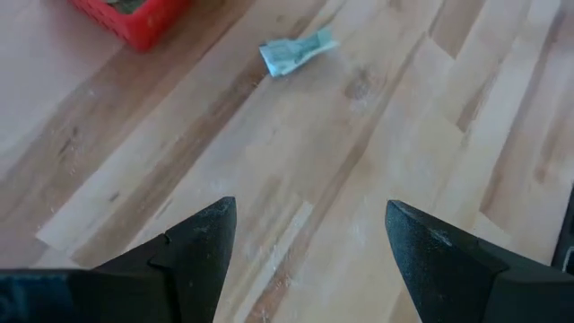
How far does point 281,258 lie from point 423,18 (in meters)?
0.268

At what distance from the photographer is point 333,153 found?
230mm

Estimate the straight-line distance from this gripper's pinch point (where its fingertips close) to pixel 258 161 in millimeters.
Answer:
109

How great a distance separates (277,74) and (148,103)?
97mm

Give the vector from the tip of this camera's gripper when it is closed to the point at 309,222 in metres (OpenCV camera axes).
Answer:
(0.005, 0.023, 0.104)

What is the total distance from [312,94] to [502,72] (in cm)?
22.5

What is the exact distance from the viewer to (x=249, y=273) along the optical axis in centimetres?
19.5

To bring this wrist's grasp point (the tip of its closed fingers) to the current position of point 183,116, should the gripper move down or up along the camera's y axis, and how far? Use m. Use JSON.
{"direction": "up", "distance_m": 0.053}

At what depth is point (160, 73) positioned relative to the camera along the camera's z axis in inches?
8.00

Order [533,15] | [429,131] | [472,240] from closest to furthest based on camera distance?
[472,240] → [429,131] → [533,15]

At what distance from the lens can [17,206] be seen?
0.165m

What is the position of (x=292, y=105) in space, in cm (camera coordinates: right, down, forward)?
(0.3, -4.6, 22.8)

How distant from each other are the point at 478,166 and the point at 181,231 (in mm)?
284

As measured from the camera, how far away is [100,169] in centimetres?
18.1

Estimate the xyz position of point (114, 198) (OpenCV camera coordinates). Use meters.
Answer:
(-0.109, 0.022, 0.180)

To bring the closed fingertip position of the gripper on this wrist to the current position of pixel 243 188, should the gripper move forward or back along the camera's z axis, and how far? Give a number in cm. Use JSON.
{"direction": "forward", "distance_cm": 9.5}

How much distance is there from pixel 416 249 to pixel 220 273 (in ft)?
0.196

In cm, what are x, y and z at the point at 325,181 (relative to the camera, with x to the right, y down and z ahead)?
(2.8, 1.3, 22.3)

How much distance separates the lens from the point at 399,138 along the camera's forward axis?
0.251 metres

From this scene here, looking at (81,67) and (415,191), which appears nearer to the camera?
(81,67)

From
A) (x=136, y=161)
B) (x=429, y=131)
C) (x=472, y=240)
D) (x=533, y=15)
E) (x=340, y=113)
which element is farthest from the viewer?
(x=533, y=15)

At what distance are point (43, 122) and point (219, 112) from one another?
0.107 m

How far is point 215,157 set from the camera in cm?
20.3

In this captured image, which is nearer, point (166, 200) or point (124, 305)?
point (124, 305)

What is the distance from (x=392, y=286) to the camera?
0.223 meters

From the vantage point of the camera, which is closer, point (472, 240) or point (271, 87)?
point (472, 240)

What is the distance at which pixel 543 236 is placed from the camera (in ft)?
0.913
